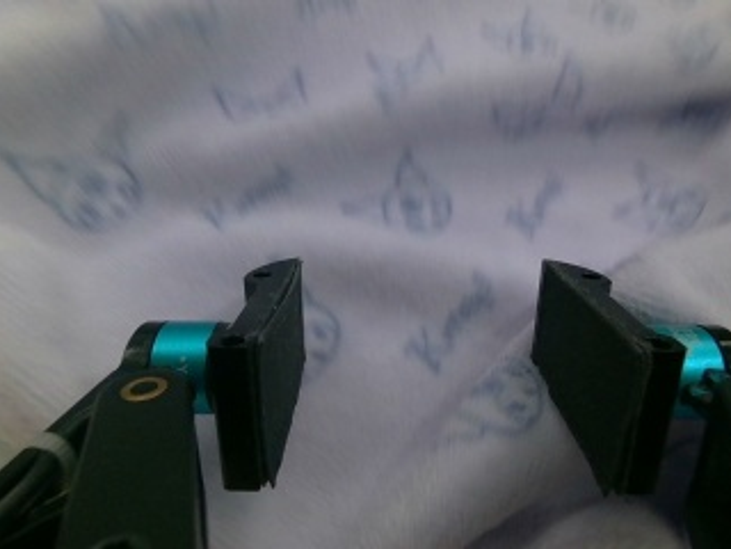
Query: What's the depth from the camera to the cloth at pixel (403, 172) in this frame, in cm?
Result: 14.1 cm
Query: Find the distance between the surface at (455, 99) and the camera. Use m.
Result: 0.157 m
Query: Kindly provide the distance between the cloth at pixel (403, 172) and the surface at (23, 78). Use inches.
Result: 4.1 in
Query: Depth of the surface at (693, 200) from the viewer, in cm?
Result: 15.1 cm
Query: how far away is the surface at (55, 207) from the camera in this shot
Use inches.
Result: 4.5 in
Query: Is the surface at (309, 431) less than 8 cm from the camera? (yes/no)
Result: No
